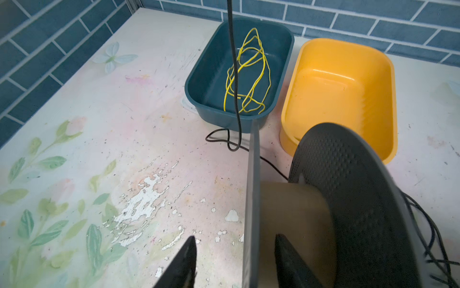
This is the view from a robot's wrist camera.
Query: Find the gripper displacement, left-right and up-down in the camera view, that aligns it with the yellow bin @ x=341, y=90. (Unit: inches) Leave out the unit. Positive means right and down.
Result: [+9.3, -1.5]
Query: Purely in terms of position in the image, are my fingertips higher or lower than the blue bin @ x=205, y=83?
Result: lower
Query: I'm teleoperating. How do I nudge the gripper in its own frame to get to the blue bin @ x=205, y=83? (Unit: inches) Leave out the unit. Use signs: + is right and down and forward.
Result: [-2.2, -2.0, +12.1]
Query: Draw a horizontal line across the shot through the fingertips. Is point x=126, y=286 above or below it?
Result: below
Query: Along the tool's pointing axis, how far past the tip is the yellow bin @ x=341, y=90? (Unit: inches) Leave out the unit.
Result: 11.9
